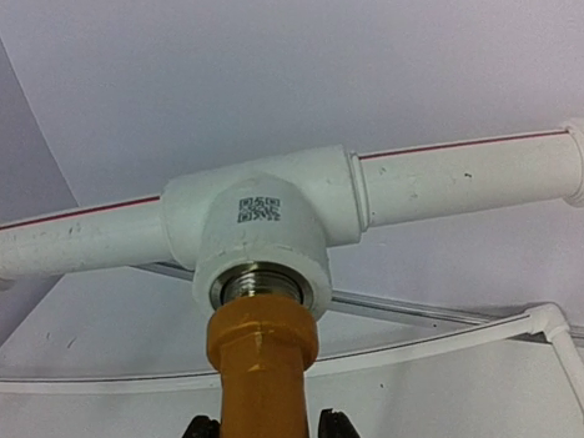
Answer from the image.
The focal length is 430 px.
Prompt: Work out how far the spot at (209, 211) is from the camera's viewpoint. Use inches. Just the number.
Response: 5.1

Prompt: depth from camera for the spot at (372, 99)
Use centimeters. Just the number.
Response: 43.7

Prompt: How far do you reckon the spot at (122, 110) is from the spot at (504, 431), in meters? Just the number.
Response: 0.662

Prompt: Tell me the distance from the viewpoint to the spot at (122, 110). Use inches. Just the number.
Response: 23.4

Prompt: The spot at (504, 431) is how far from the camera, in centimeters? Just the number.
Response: 40.4

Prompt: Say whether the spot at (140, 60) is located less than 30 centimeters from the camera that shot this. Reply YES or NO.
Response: NO.

